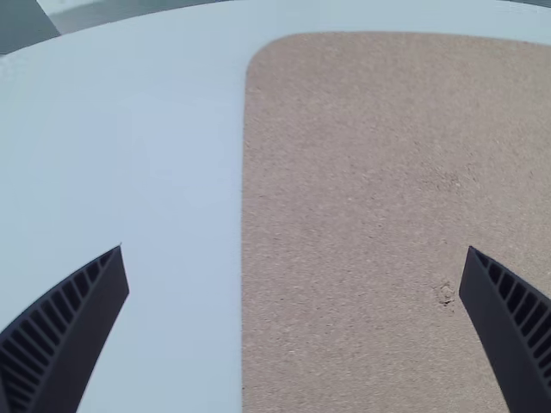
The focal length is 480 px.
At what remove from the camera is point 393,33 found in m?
0.321

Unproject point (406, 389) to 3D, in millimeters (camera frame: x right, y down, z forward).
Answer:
(64, 101, 252)

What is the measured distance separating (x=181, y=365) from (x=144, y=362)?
1.00 inches

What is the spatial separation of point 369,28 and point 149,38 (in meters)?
0.173

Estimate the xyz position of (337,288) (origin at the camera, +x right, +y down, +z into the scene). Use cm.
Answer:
(2.3, 4.3, 27.3)

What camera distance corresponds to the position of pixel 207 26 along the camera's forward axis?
1.107 ft

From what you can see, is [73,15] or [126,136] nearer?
[126,136]

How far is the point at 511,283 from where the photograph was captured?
10.7 cm

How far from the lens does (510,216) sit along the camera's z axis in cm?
27.6

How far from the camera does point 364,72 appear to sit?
0.313 m

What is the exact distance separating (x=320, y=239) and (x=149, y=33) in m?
0.217

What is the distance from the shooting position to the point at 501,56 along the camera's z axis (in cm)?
31.1

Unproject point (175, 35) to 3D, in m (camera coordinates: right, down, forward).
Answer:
(-0.095, -0.140, 0.338)

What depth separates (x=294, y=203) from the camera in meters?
0.290

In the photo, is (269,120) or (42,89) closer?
(269,120)

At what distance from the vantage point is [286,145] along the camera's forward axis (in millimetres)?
302

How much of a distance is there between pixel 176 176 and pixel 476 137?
200 mm

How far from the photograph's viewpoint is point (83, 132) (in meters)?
0.321

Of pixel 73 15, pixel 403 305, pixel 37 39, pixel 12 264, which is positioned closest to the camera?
pixel 403 305

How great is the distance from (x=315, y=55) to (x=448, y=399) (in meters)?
0.245

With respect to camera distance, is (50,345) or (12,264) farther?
(12,264)

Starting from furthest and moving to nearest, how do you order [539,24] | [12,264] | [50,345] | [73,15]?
[73,15]
[539,24]
[12,264]
[50,345]

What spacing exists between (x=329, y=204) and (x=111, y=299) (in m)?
0.187
